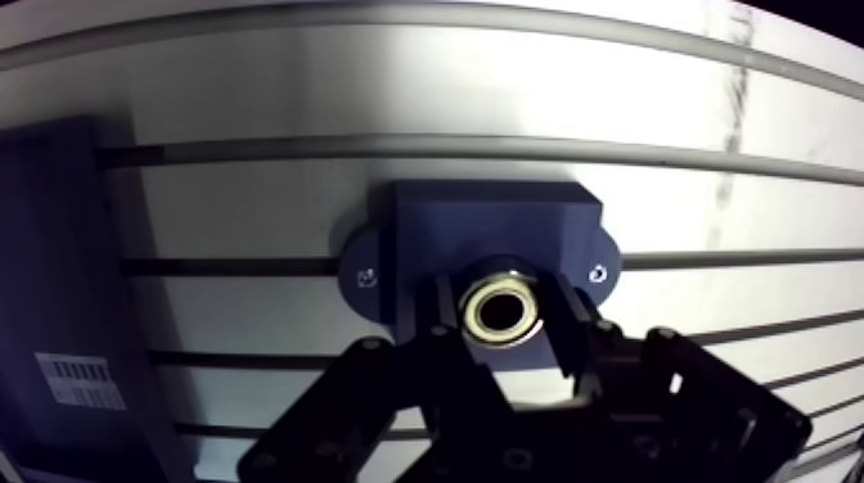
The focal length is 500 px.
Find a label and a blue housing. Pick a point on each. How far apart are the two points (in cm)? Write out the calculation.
Label: at (81, 380), depth ≈ 21.1 cm
Blue housing: at (482, 231), depth ≈ 17.2 cm
Difference across the image ≈ 21.3 cm
Depth difference = 21.1 − 17.2 = 3.9 cm
Distance = √(difference across the image² + depth difference²) = √(21.3² + 3.9²) = 21.7 cm
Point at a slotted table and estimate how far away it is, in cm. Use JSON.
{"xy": [385, 91], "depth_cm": 17.1}
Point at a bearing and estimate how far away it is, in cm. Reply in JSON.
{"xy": [504, 314], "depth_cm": 17.9}
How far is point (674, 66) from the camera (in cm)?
17.1
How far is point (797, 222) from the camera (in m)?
0.209
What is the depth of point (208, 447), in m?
0.243
